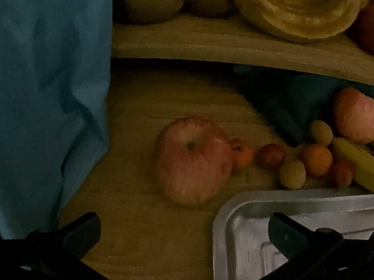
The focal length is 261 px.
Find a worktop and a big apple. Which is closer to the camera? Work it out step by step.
Worktop: at (129, 224), depth ≈ 20.2 cm
Big apple: at (191, 161), depth ≈ 18.0 cm
Depths: 18.0 < 20.2
Closer: big apple
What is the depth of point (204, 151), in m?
0.184
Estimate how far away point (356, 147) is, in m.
0.219
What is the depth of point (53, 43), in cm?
15.5
